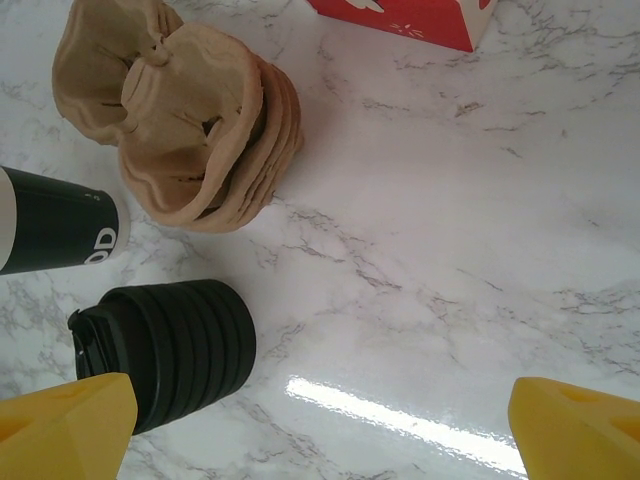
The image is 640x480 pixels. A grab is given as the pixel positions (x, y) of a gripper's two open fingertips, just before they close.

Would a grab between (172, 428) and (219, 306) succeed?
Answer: No

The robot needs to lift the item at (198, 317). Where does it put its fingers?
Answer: [[126, 384], [170, 282]]

